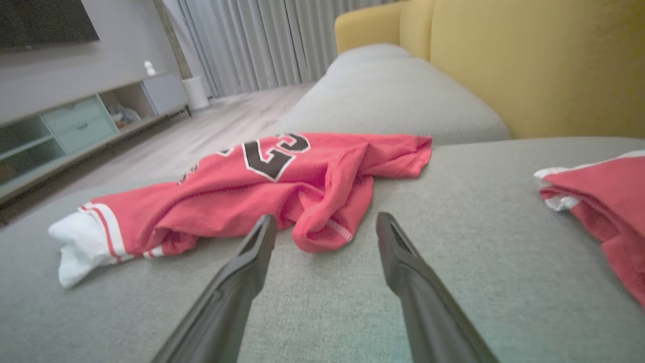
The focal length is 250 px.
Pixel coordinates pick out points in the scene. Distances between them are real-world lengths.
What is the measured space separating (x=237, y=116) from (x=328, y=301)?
2569 mm

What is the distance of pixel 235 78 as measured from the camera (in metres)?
3.517

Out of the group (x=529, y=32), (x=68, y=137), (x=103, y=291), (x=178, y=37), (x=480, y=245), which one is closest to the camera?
(x=480, y=245)

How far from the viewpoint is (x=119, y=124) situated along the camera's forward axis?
6.986 feet

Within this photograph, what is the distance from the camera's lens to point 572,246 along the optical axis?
169 millimetres

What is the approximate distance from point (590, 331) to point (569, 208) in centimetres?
9.5

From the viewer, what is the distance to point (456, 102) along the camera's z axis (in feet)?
1.836

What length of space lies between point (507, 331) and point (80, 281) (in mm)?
347

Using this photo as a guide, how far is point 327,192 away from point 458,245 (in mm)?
109

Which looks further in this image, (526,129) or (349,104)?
(349,104)

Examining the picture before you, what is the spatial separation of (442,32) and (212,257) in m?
1.287

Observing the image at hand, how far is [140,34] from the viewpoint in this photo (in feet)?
8.339

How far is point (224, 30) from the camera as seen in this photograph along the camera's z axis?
10.498 feet

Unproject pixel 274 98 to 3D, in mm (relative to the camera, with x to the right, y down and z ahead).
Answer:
(-562, -1198, 2850)

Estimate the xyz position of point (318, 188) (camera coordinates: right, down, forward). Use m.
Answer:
(-0.004, -0.013, 0.245)

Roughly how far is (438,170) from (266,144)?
0.640ft

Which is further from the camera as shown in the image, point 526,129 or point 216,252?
point 526,129

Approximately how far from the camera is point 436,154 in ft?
1.065

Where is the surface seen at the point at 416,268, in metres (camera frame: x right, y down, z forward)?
(0.029, 0.021, 0.078)

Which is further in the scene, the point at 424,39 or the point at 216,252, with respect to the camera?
the point at 424,39

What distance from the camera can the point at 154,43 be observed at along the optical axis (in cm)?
271.6

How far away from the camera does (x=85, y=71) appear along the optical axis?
6.600 ft

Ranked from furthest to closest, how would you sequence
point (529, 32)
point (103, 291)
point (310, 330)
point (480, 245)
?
point (529, 32), point (103, 291), point (480, 245), point (310, 330)
